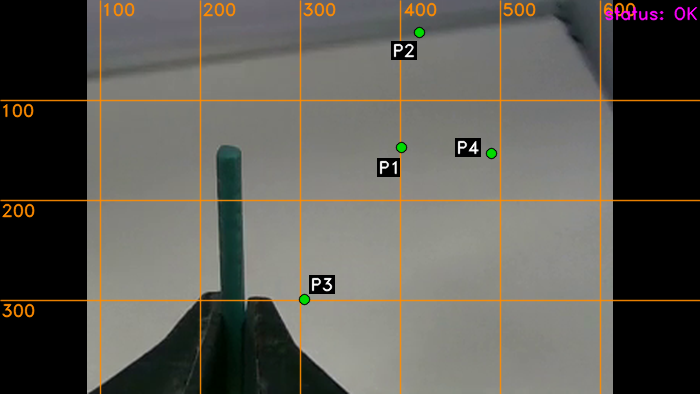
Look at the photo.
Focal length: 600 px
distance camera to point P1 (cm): 60.5
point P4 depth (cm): 65.1
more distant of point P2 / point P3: point P2
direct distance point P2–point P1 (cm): 15.6
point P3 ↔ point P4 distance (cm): 27.4
